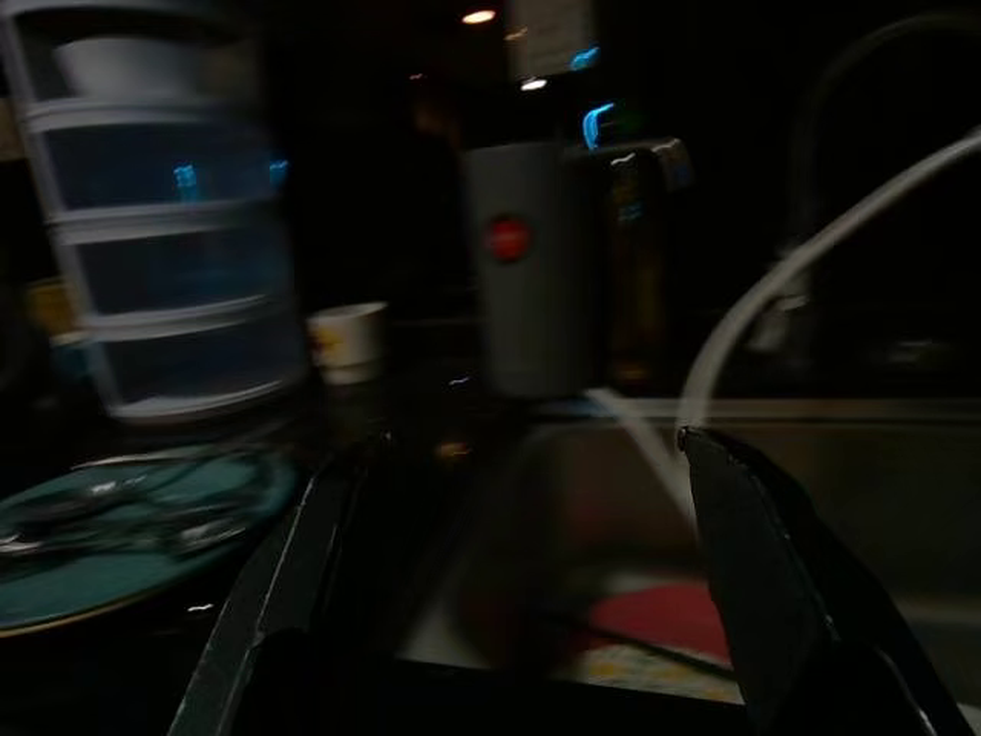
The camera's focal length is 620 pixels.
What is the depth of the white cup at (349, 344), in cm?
72.2
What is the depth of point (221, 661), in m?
0.063
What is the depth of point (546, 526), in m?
0.581
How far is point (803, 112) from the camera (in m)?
0.540
